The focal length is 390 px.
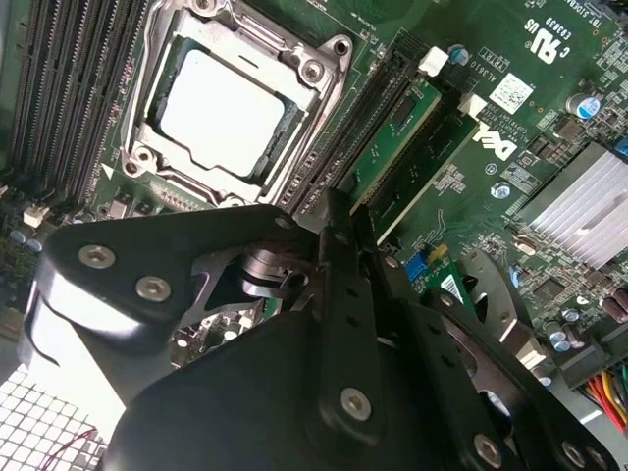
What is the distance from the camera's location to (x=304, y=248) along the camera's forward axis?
12.2 centimetres

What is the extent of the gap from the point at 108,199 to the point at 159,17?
9.3 cm

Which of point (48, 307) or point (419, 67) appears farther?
point (419, 67)

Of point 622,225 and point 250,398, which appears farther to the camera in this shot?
point 622,225

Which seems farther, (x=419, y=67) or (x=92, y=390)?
(x=419, y=67)

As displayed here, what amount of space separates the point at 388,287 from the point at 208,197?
0.341ft

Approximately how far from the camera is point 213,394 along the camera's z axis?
0.208ft

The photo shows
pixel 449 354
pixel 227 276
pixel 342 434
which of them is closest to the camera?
pixel 342 434

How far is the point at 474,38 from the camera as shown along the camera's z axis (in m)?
0.145

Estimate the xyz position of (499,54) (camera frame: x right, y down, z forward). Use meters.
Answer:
(0.072, -0.068, 0.147)

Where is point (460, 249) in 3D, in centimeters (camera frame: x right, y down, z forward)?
(7.4, 0.9, 19.3)

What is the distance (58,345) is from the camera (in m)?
0.074

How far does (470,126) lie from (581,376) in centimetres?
15.7

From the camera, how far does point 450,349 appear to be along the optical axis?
0.296 ft

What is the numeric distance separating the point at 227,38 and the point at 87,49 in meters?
0.060

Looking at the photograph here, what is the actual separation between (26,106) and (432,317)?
189mm

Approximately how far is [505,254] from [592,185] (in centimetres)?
4.9

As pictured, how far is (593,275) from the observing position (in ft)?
0.630

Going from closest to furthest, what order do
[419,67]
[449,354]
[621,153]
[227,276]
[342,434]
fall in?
[342,434] → [449,354] → [227,276] → [419,67] → [621,153]

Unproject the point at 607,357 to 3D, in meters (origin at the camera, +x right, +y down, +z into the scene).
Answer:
(0.148, 0.063, 0.193)

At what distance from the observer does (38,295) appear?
7.3 cm

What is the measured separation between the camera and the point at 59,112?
17.3cm

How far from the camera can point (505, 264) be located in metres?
0.195
